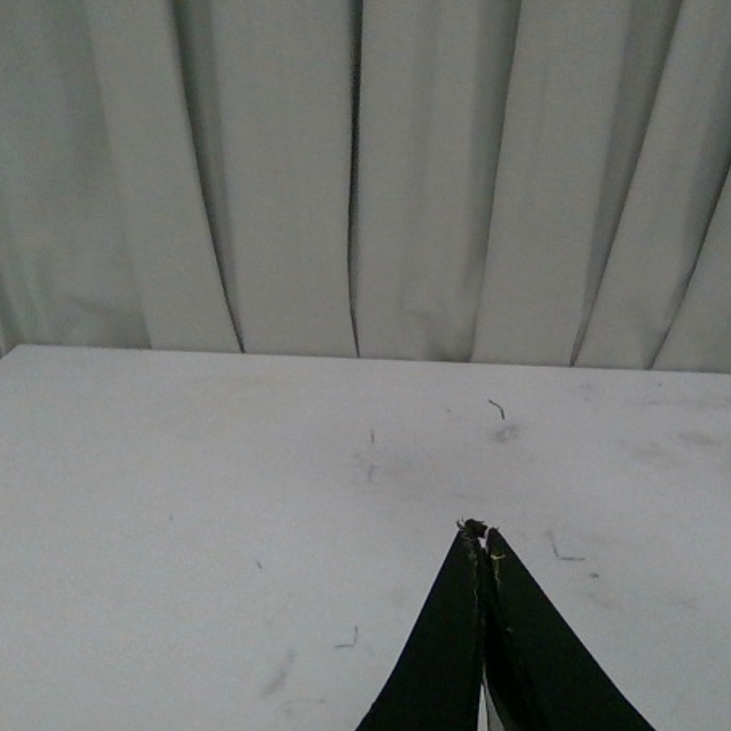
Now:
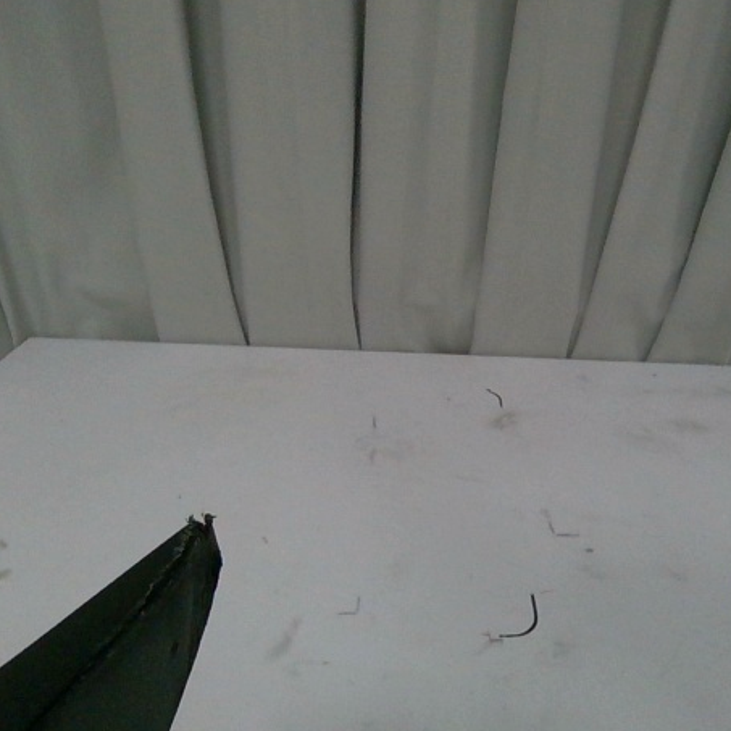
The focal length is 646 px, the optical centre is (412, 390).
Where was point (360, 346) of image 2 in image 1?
[358, 354]
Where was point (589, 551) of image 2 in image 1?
[595, 576]
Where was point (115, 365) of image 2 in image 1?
[105, 374]
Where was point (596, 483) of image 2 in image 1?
[601, 501]
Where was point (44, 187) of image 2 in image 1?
[30, 192]
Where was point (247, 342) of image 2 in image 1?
[242, 350]
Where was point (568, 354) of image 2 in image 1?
[572, 362]
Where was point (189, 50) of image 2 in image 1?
[179, 51]
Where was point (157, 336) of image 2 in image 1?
[149, 343]
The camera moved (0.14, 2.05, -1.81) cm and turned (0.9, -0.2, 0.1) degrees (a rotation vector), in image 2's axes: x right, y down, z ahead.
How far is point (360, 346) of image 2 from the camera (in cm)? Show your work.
Match in image 1: (358, 354)
Lens distortion: small
Corrected for the turn = (358, 354) rotated by (-0.9, 0.2, -0.1) degrees = (360, 364)
Shift in y = 364 - 346 = 18 px
Pixels from centre = 364 - 390 = -26 px
Depth = (focal length × move down - pixels from centre × move ahead) / shift = (646 × 2.05 - (-26) × (-1.81)) / 18 = (1324.3 - 47.06) / 18 = 1277.24 / 18 = 71.0 cm
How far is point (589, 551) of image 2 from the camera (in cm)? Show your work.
Match in image 1: (595, 576)
Lens distortion: small
Corrected for the turn = (595, 576) rotated by (-0.9, 0.2, -0.1) degrees = (599, 587)
Shift in y = 587 - 551 = 36 px
Pixels from centre = 587 - 390 = 197 px
Depth = (focal length × move down - pixels from centre × move ahead) / shift = (646 × 2.05 - 197 × (-1.81)) / 36 = (1324.3 - (-356.57)) / 36 = 1680.87 / 36 = 46.7 cm
